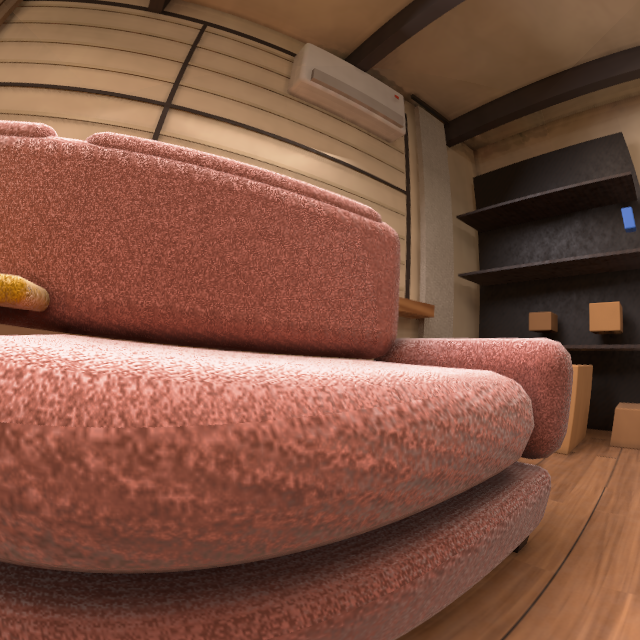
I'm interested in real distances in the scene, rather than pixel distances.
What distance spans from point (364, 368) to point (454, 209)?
2.624 meters

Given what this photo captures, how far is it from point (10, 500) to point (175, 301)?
57.3 cm

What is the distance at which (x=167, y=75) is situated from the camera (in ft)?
4.298

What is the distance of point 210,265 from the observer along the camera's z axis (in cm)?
70.4

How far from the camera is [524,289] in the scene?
2223 millimetres

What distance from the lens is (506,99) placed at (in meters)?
1.973

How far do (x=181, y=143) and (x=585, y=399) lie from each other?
257.6 cm

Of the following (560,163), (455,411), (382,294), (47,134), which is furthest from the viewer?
(560,163)

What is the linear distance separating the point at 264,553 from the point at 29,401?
8.92 inches

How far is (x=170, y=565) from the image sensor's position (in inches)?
7.32

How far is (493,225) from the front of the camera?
7.933 ft

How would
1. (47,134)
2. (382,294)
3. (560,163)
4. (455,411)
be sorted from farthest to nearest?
(560,163) > (382,294) > (47,134) > (455,411)

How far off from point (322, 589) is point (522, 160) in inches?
134.44

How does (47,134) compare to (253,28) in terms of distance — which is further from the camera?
(253,28)

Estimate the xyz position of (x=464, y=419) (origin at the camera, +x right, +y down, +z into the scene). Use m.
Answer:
(0.190, 0.131, 0.382)

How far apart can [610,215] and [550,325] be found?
98.0 cm

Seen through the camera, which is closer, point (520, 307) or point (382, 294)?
point (382, 294)

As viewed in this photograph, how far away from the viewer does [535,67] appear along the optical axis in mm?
1563

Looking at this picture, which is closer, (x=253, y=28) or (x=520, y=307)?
(x=253, y=28)

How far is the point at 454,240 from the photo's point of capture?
253.9cm

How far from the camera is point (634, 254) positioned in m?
1.234

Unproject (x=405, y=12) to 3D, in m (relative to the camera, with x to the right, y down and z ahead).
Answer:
(0.553, -1.987, 1.365)

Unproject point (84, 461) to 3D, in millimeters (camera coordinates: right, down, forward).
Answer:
(-158, 95, 162)
